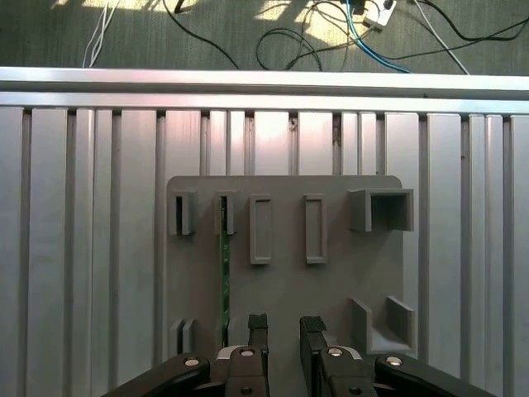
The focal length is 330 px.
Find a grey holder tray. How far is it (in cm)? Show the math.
Pixel: (316, 240)
Edges: (169, 285), (402, 285)
Size in the image = 402 - 169 = 233 px
Real size ≈ 20.4 cm
Distance from the camera = focal length · real size / size in the image = 330 · 20.4 / 233 = 28.9 cm
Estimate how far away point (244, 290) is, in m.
0.284
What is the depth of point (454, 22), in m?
1.166
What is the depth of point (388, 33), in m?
1.153
